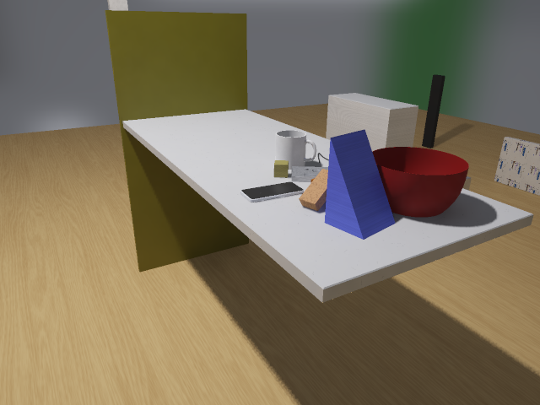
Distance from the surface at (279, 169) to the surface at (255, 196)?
7 inches
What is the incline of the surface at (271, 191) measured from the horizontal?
1 deg
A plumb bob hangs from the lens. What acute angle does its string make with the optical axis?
67 deg
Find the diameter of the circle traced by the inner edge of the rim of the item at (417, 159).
8 inches
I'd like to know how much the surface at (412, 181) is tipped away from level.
88 deg
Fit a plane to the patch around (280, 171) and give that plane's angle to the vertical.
0 deg
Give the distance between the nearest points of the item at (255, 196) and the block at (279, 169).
2 inches
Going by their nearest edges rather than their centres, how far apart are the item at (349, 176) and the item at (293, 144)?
12 inches
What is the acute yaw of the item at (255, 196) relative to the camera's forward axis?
63 deg
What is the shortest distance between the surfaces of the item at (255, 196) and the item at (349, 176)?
6 inches
